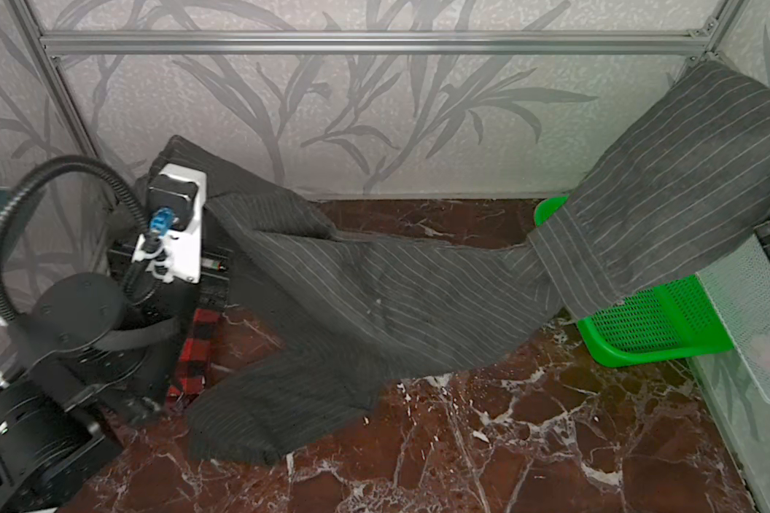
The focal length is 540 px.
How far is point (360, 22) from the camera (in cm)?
96.8
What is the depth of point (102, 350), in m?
0.332
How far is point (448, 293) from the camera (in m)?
0.613
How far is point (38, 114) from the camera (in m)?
1.008
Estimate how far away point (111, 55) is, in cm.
100.7
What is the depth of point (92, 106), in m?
1.094
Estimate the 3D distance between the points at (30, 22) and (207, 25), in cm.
29.5
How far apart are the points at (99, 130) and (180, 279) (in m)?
0.850
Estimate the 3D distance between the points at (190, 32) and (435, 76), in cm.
46.9
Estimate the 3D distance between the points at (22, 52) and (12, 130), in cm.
14.6
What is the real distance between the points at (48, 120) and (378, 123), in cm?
65.2
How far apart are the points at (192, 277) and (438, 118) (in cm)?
82.7
